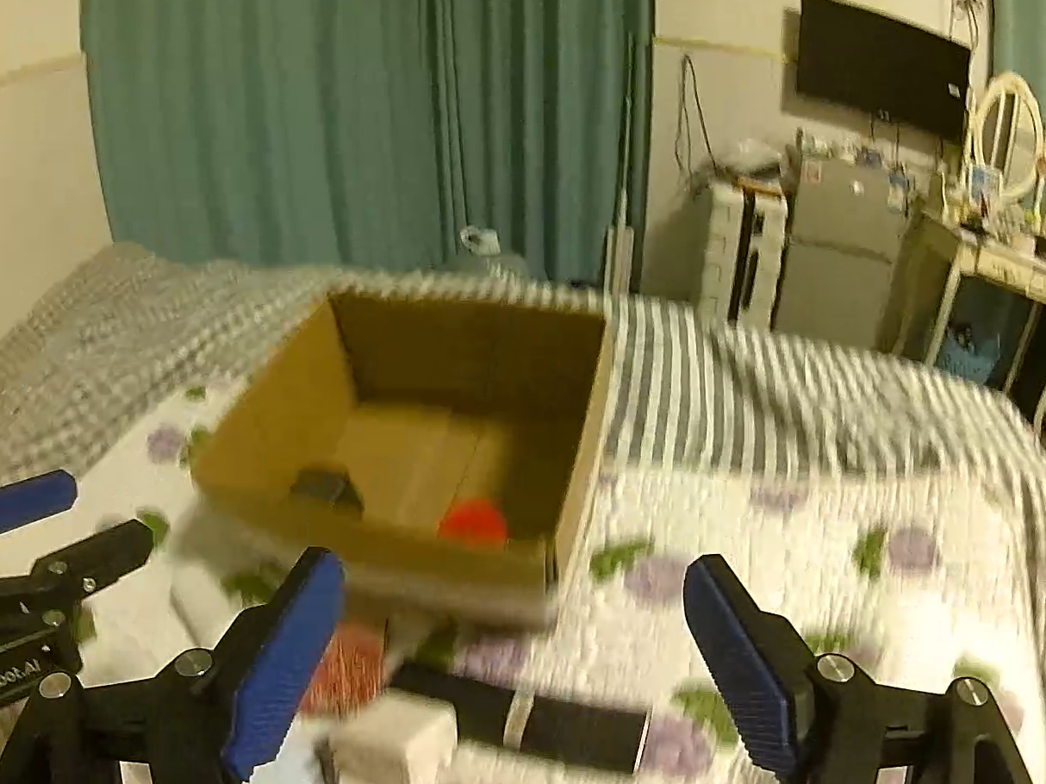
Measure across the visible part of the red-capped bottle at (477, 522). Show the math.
Real size ≈ 3.4 cm
Endpoints: (441, 522), (504, 522)
Size in the image = 504 - 441 = 63 px
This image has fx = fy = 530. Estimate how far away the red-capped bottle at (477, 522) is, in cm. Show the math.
Distance from the camera = focal length · real size / size in the image = 530 · 3.4 / 63 = 28.6 cm
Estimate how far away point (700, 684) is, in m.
0.265
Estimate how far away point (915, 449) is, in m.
0.340
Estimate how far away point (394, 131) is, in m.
1.815
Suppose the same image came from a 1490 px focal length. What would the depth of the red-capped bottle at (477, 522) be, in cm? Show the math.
Distance from the camera = focal length · real size / size in the image = 1490 · 3.4 / 63 = 80.4 cm
